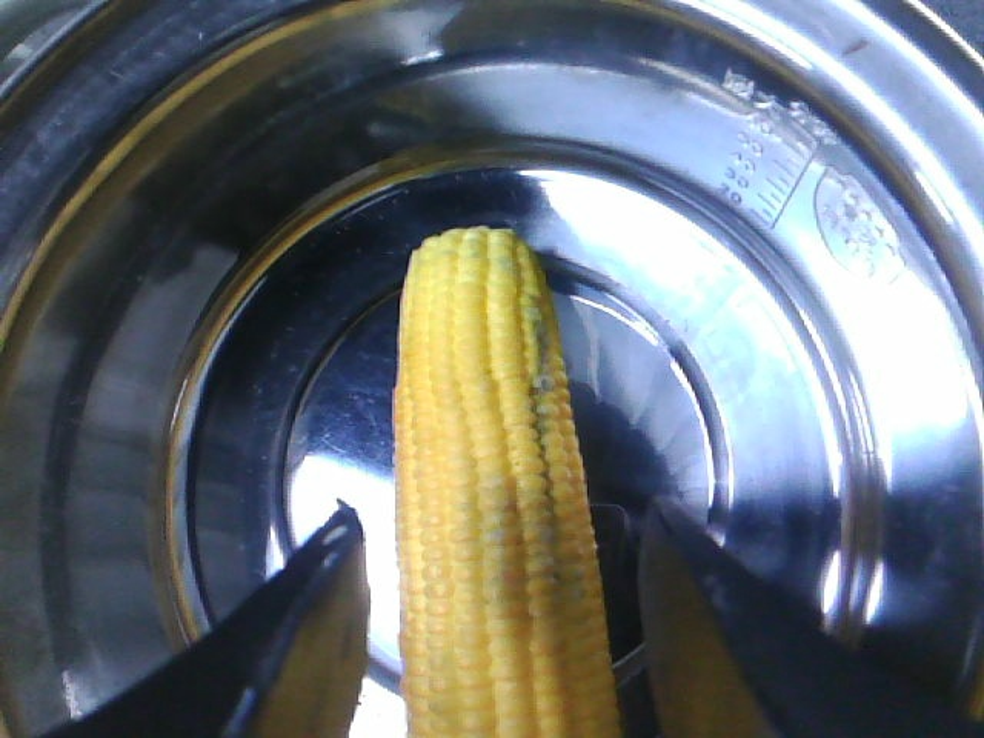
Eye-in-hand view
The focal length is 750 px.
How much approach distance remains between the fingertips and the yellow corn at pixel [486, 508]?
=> Approx. 43 millimetres
